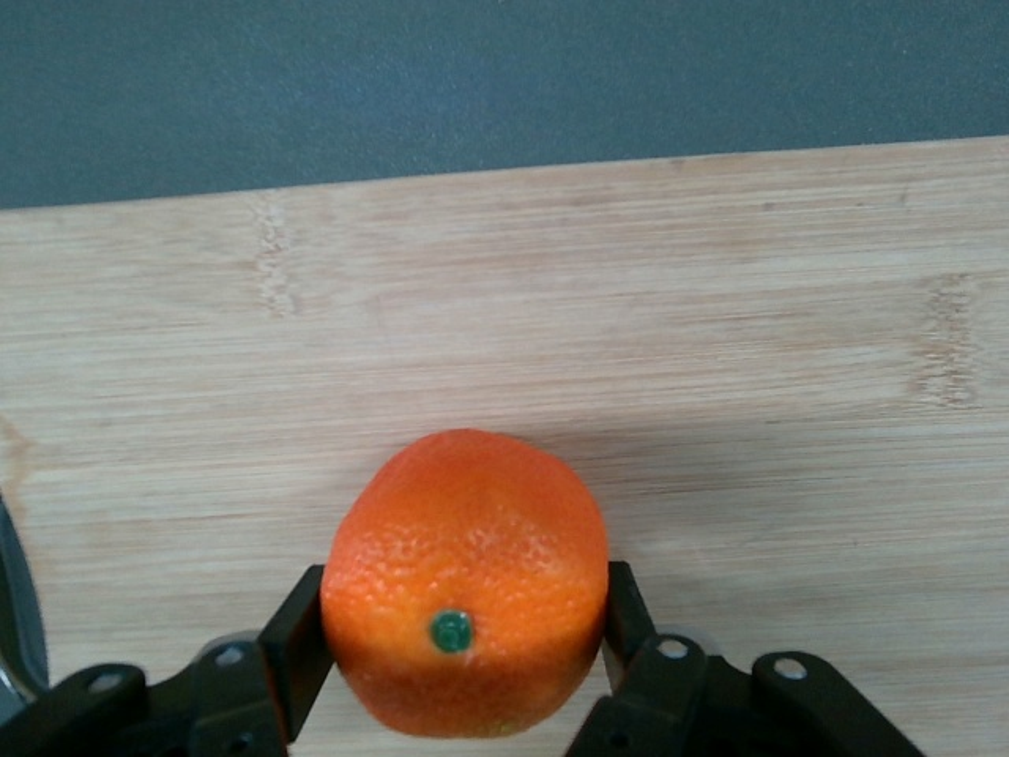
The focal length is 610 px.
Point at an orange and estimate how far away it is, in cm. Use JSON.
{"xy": [464, 592], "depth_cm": 11.7}
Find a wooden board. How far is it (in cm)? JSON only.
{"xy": [759, 343], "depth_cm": 16.7}
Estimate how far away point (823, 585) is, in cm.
17.7
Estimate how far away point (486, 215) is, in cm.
16.5
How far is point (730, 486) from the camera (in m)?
0.17
